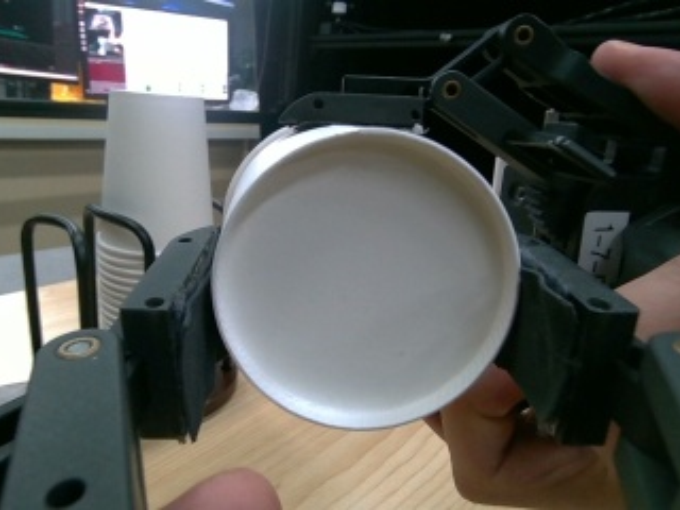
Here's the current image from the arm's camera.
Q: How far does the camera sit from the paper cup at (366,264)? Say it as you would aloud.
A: Nine centimetres
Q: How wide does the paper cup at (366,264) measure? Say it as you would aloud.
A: Six centimetres
